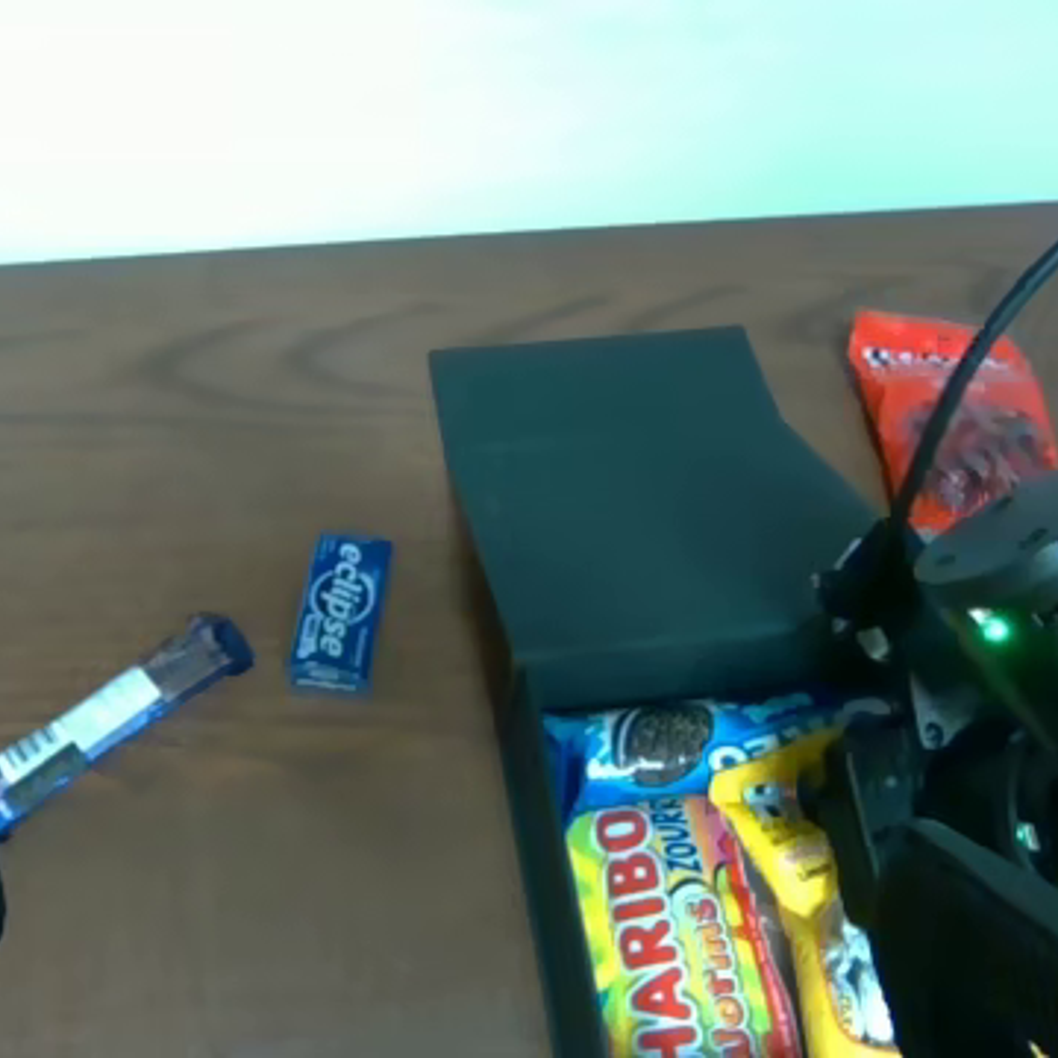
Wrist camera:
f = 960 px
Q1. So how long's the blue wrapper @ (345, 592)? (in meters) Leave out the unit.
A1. 0.079

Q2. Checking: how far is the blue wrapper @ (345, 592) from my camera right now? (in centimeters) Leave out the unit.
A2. 46.4

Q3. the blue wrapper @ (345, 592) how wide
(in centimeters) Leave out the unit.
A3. 3.7

